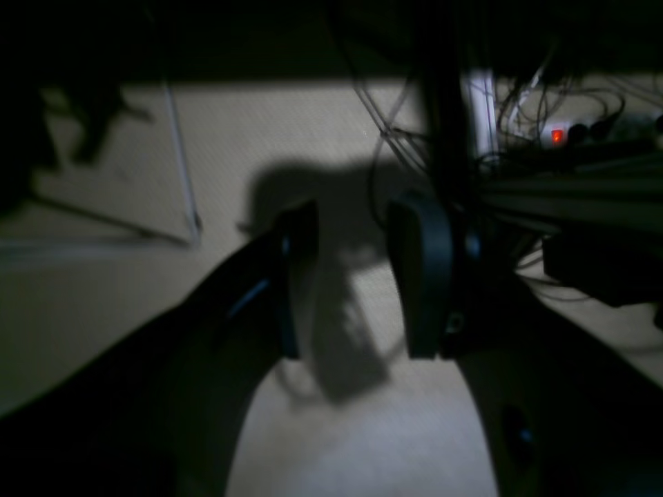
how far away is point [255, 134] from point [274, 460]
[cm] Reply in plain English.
Point [274, 460] and point [255, 134] are 58.9cm apart.

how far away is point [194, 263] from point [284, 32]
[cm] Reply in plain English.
Point [284, 32] and point [194, 263] are 34.3cm apart.

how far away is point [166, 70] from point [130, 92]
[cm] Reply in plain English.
Point [130, 92] and point [166, 70] are 5.6cm apart.

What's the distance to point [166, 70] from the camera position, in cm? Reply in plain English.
The estimated depth of point [166, 70] from the camera is 54.2cm.

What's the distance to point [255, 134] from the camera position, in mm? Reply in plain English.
The distance from the camera to point [255, 134] is 545mm.

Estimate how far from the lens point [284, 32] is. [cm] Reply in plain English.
The range from the camera to point [284, 32] is 51.0cm.

